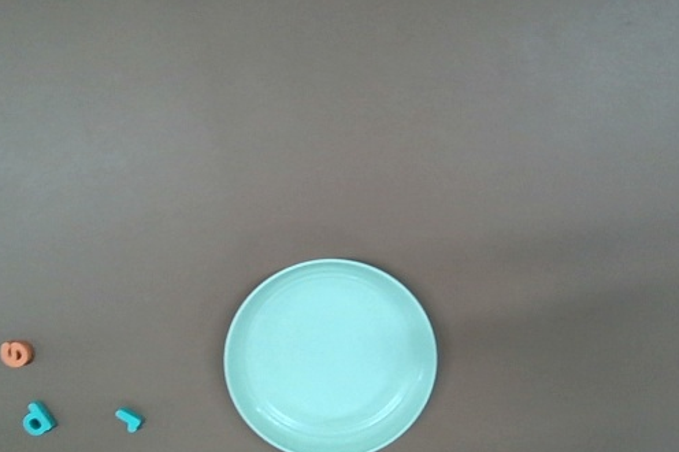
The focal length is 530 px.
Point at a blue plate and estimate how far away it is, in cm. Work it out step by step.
Pixel: (331, 351)
Opposite edges: (225, 359), (436, 359)
Size in the image = 436 − 225 = 211 px
Physical size ≈ 19.8 cm
Distance from the camera = focal length × physical size ÷ size in the image = 530 × 19.8 ÷ 211 = 49.7 cm
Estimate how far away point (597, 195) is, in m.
0.492
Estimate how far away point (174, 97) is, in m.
0.469
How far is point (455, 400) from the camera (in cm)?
53.1
